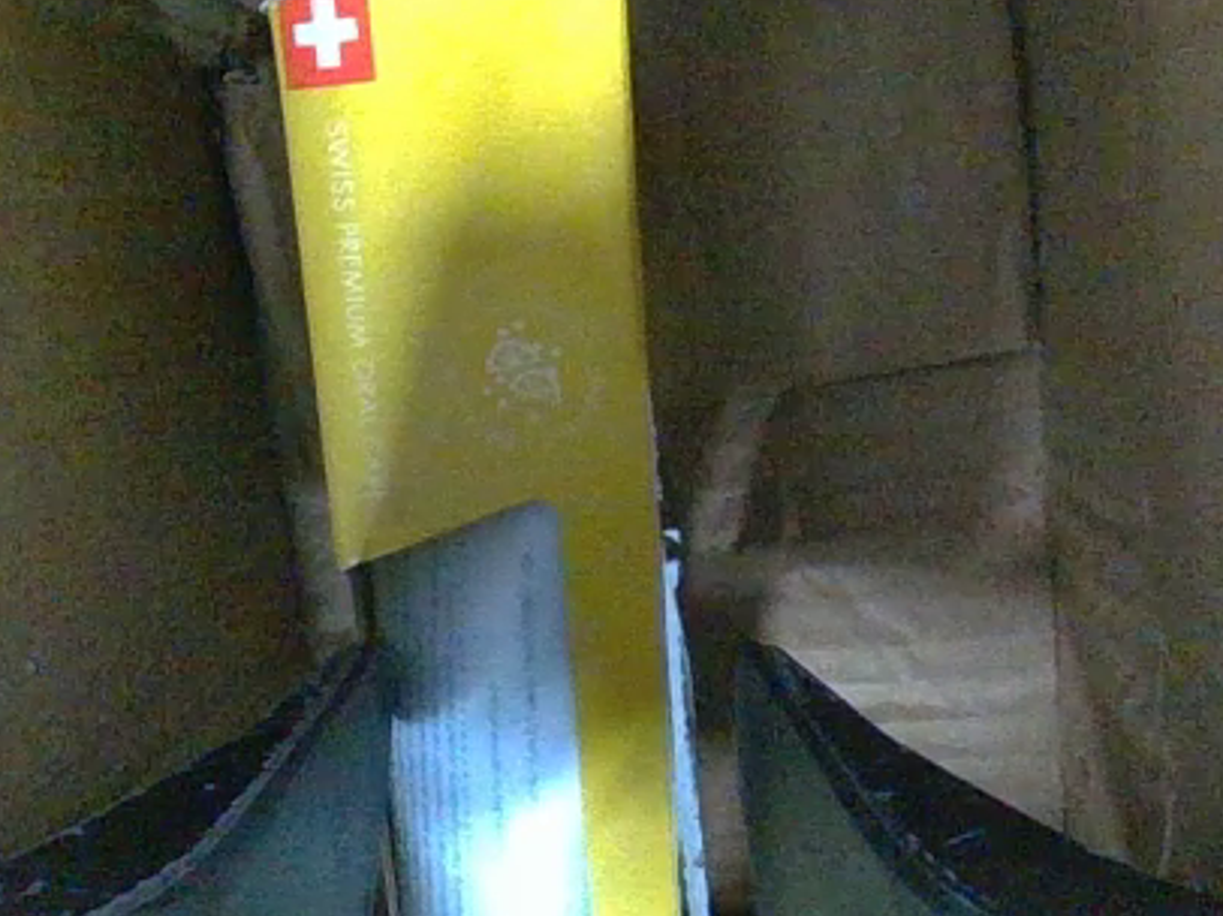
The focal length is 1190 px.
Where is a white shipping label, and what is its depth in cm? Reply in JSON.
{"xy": [486, 799], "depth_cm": 15.0}
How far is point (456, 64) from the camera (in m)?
0.138
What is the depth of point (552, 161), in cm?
13.9
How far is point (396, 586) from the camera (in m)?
0.147
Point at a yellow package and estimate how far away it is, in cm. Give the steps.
Location: (453, 91)
Endpoints: (378, 621), (657, 599)
Apparent size = √((657 − 378)² + (621 − 599)²) = 280 px
Real size ≈ 3.5 cm
Depth = focal length × real size / apparent size = 1190 × 3.5 / 280 = 14.9 cm
